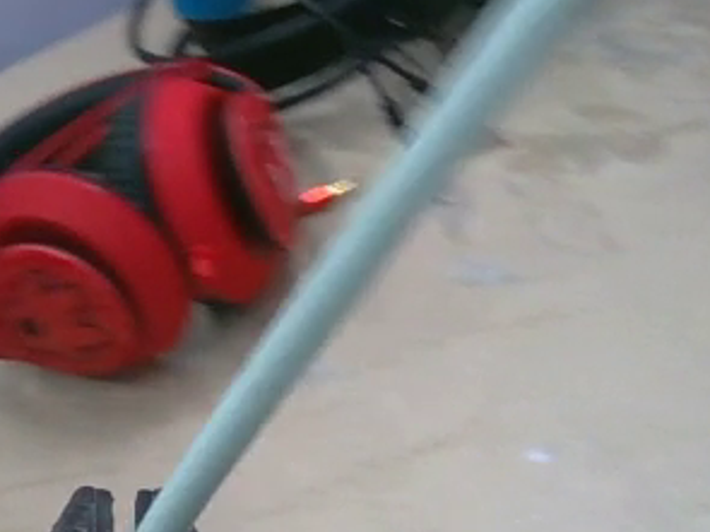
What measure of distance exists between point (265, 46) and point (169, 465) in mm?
194

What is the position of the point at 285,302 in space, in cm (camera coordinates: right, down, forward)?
(-2.8, 1.4, 41.1)

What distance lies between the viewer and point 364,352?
1.261 feet

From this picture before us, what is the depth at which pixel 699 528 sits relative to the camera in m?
0.308

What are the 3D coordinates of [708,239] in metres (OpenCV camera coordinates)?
(0.117, -0.007, 0.391)

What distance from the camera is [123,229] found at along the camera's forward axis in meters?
0.350

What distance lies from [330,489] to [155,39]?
1.118ft

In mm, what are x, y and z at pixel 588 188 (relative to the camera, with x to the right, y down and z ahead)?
(84, -27, 424)

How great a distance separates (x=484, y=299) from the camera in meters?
0.391

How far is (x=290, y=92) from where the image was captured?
48.8 cm

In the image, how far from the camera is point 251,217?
0.373 m

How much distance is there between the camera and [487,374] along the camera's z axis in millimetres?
365

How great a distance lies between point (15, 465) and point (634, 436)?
0.707 ft

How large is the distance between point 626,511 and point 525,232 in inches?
5.06

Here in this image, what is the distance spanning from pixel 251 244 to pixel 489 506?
124 mm

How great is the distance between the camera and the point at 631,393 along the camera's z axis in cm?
34.8

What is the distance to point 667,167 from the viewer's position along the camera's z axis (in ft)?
1.390

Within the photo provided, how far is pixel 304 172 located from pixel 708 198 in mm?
160
